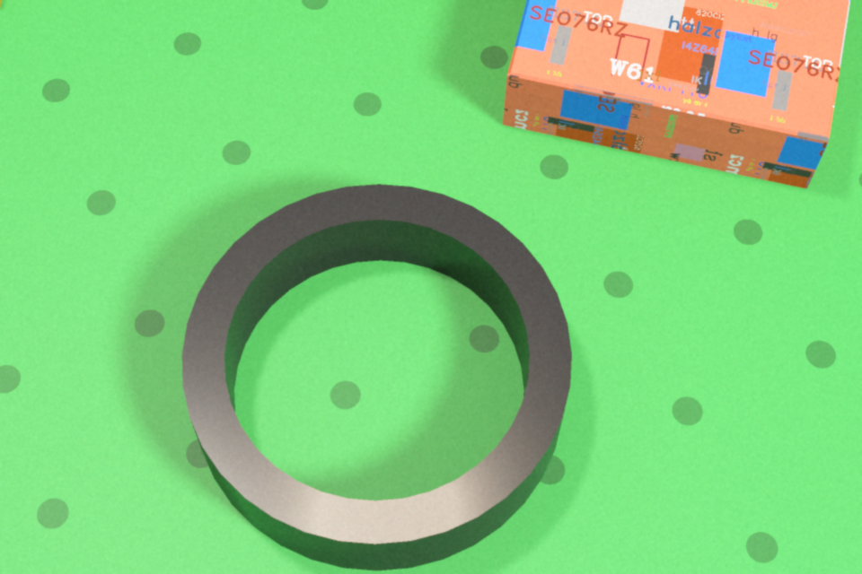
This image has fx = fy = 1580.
Q: For this image, determine the depth of the spot at (x=82, y=304).
[A] 73 centimetres
[B] 43 centimetres
[C] 25 centimetres
A: [B]
Q: Taking 90 centimetres as the threshold, is the spot at (x=664, y=20) beyond it from the camera?
[A] No
[B] Yes
A: [A]
Q: Along the viewing direction, how far away is the spot at (x=472, y=268)?
[A] 65 centimetres
[B] 42 centimetres
A: [B]
Q: What's the range from the camera to the spot at (x=53, y=534)?
[A] 40 centimetres
[B] 11 centimetres
[C] 21 centimetres
A: [A]
